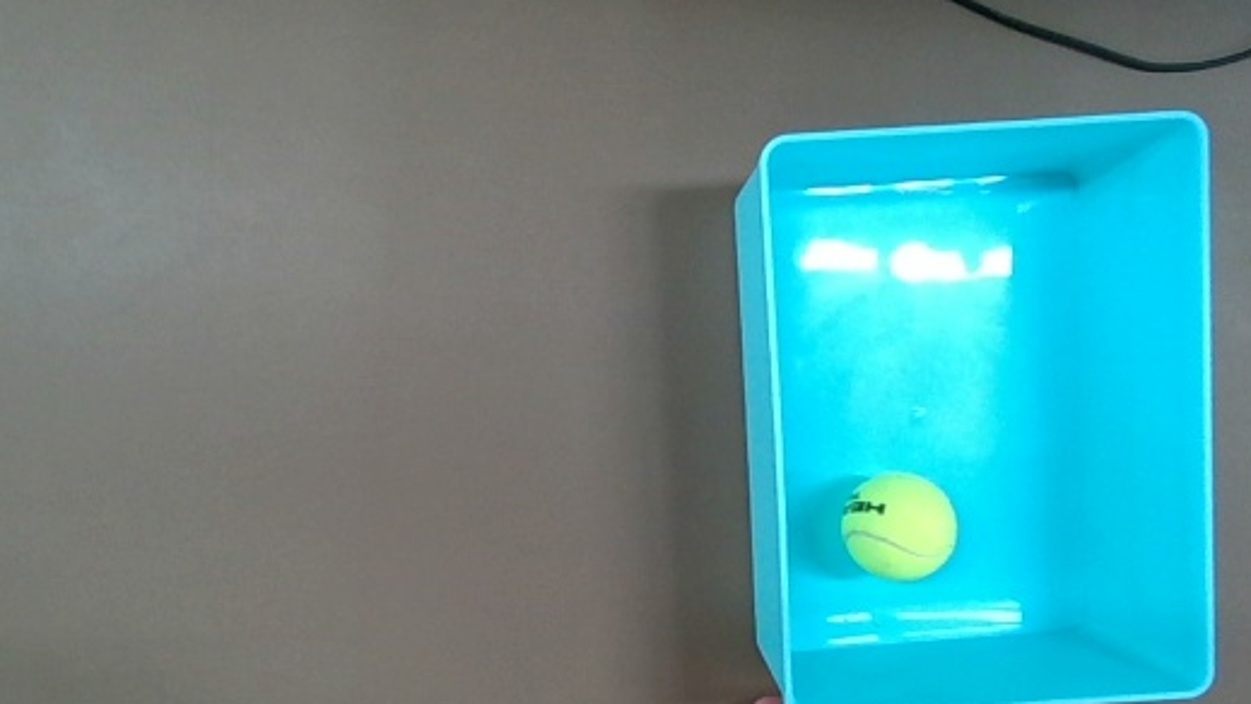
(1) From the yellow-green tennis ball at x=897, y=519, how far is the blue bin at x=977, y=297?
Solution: 16.1 centimetres
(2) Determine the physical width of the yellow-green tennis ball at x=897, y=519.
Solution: 6.4 centimetres
